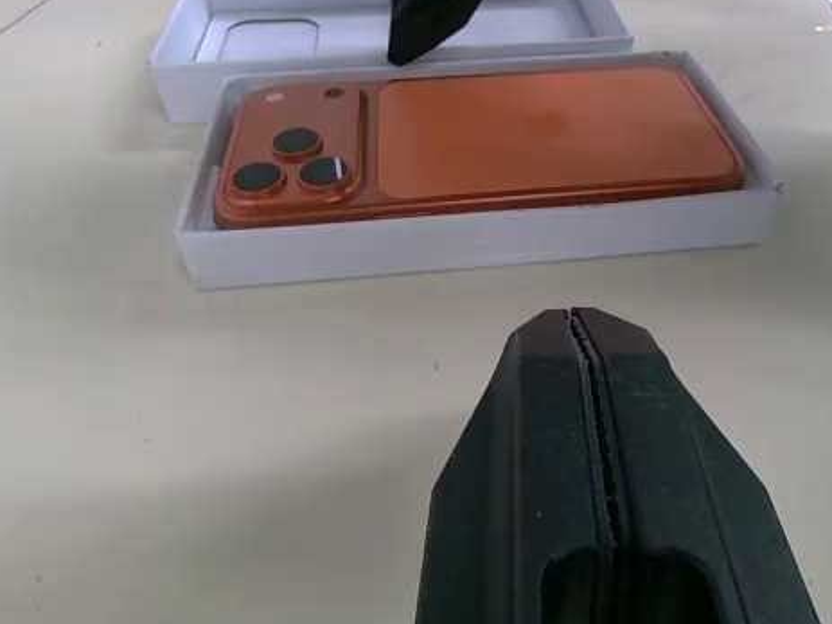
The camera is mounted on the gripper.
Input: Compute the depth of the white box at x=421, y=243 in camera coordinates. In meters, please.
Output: 0.203
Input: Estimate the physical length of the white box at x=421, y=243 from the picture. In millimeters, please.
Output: 176
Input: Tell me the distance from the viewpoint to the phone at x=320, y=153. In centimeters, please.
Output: 21.6
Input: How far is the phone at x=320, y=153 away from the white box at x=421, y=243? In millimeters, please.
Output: 45
